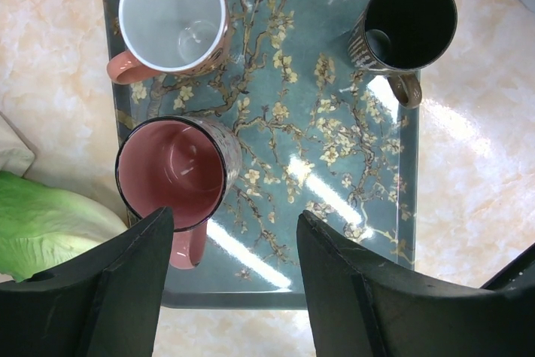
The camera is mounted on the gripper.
Is the separation between the blossom-patterned tray @ <323, 126> and the tool tip below 50 centimeters? Write 1 for yes and 0 for no.
1
How far the fingers are from the pink ghost-print mug @ <178, 161>? Use a full sentence.
The Euclidean distance from the gripper fingertips to the pink ghost-print mug @ <178, 161> is 22.0 centimeters.
On which side, left or right, of the fingers is the cabbage @ <28, 225>? Use a full sentence.
Aligning the TCP with the cabbage @ <28, 225> requires a shift to the left.
How far forward is the cabbage @ <28, 225>, measured from the fingertips along where the gripper points? Use a full sentence.
In the gripper's forward direction, the gap from the tips to the cabbage @ <28, 225> measures 8.0 centimeters.
